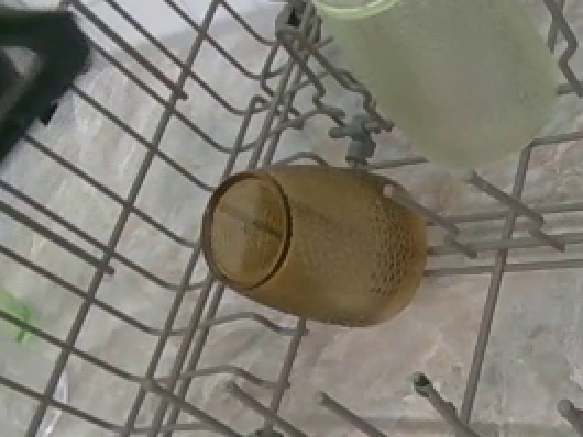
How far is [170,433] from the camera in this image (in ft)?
1.609

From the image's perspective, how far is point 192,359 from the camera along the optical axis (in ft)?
1.711

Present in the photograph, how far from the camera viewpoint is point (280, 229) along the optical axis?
34.9cm

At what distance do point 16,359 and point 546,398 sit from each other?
0.440m

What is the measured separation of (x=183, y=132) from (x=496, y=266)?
35.0cm

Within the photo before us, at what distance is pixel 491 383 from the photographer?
1.251 feet

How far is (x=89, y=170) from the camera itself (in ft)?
2.497

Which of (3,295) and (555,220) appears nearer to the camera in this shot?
(555,220)

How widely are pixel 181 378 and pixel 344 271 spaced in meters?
0.172

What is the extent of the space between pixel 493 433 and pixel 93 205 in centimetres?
44.3

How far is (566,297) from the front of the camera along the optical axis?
0.379 m

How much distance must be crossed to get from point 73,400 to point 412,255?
30.4 cm

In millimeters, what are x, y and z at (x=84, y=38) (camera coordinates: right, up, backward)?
(-58, 51, -267)

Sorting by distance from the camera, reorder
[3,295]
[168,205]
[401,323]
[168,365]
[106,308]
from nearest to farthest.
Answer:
[401,323] < [168,365] < [106,308] < [168,205] < [3,295]

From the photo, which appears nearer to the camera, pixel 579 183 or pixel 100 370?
pixel 579 183

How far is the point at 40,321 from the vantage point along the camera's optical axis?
2.217 ft

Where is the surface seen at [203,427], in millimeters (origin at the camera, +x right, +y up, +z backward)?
(-44, -106, -444)

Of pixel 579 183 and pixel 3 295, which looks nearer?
pixel 579 183

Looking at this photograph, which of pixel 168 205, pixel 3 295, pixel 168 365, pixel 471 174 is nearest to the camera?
pixel 471 174

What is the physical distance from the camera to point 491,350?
0.391 meters

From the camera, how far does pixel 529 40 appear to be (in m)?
0.367

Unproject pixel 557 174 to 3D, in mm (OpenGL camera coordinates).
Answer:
(133, 23, -423)

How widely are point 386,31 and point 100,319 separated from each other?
36.3cm
